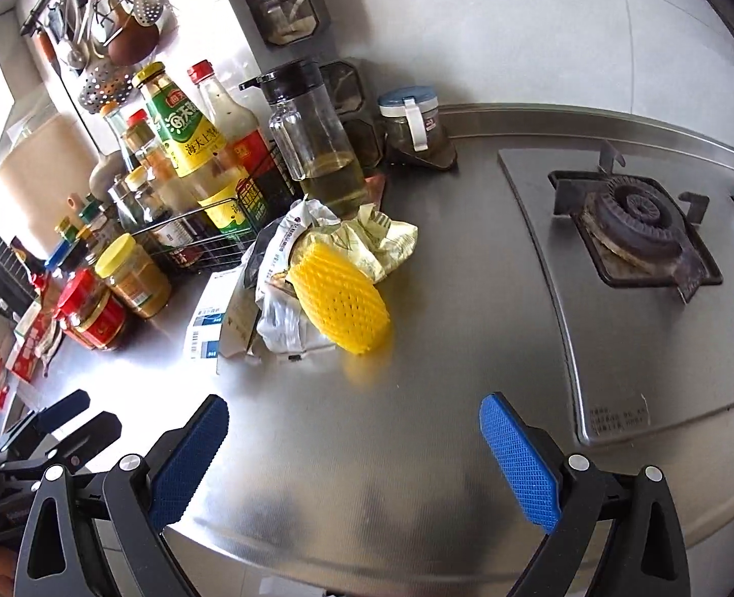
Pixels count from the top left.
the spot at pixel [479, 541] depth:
0.138 meters
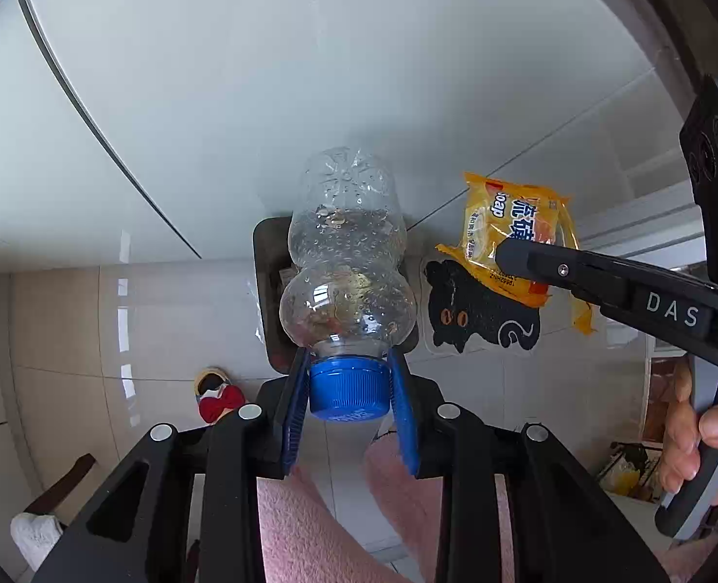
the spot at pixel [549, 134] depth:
0.207 meters
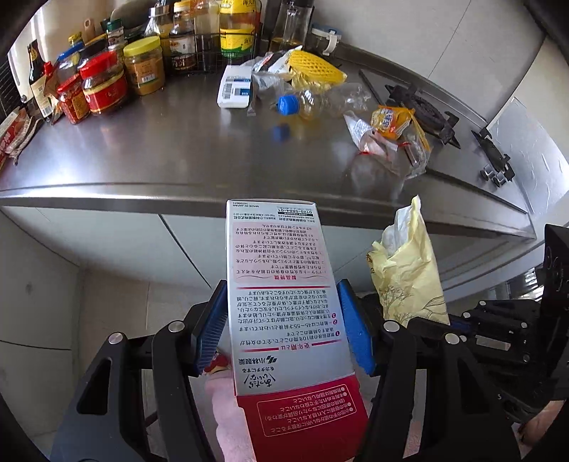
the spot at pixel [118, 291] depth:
0.823 meters
